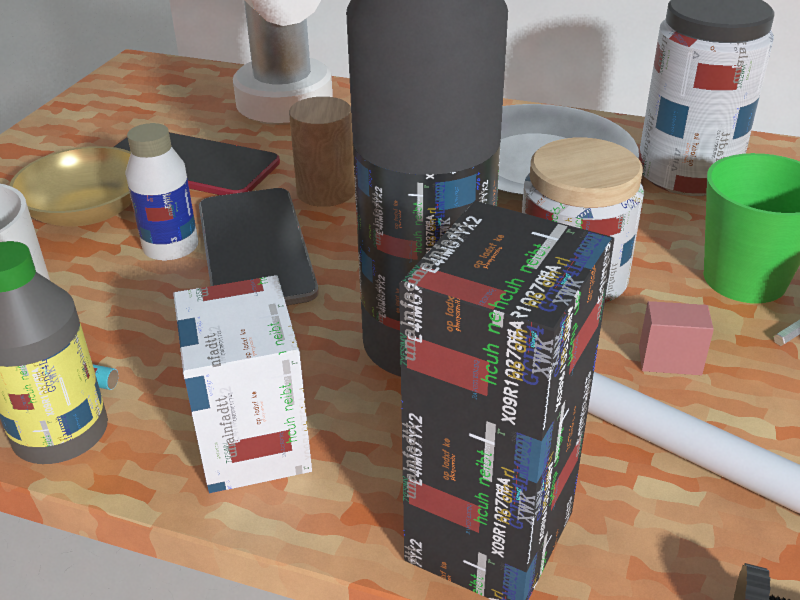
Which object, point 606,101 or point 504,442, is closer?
point 504,442

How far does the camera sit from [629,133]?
87.5 centimetres

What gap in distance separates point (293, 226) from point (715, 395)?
348mm

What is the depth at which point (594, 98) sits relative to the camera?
1039 mm

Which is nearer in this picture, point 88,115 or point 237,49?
point 88,115

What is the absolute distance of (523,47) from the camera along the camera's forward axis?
3.384ft

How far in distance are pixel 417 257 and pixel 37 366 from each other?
0.733ft

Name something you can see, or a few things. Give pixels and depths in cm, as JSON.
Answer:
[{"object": "phone", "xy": [257, 242], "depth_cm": 71.9}, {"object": "block", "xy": [675, 338], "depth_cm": 58.5}]

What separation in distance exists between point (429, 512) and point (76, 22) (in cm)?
280.2

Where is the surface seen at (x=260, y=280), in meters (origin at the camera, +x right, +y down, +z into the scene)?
(-0.081, -0.011, 0.531)

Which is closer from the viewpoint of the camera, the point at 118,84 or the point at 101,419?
the point at 101,419

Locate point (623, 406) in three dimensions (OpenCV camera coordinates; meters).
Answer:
(0.135, 0.064, 0.548)

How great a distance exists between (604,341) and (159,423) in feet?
0.994

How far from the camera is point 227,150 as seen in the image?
0.841 meters

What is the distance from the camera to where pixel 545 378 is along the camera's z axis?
364mm

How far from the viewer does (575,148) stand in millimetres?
643

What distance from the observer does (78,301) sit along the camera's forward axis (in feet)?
2.214

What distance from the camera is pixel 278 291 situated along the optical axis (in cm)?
52.2
